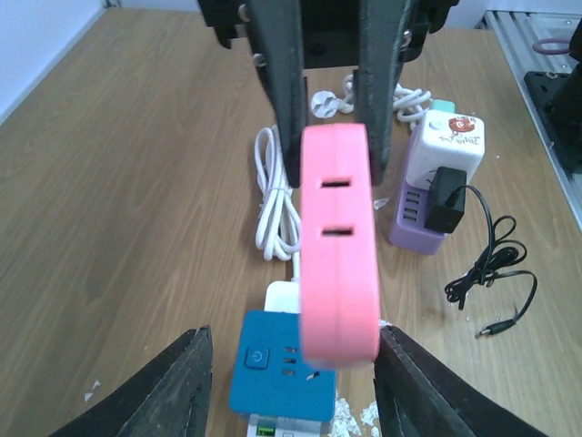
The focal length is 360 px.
[request] To grasp the pink plastic plug at pixel (340, 290), what opening width is needed?
[reply] Roughly 1.6 cm.
[request] which of the pink plastic plug at pixel (340, 290) and the blue cube-shaped socket block at pixel (275, 384) does the camera see from farther away
[reply] The blue cube-shaped socket block.
[request] What length does the pink plastic plug at pixel (340, 290) have?
[reply] Roughly 6.0 cm.
[request] Give an estimate of the distance between the blue cube-shaped socket block at pixel (275, 384) and the pink plastic plug at pixel (340, 290).
[reply] Roughly 14.8 cm.
